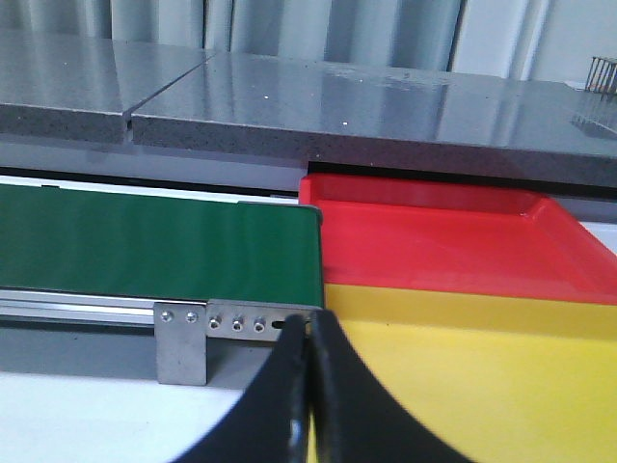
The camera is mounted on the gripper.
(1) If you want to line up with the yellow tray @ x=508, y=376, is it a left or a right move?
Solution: Right
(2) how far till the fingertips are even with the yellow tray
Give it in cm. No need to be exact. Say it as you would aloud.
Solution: Twenty centimetres
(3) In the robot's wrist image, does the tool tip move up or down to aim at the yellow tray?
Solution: Down
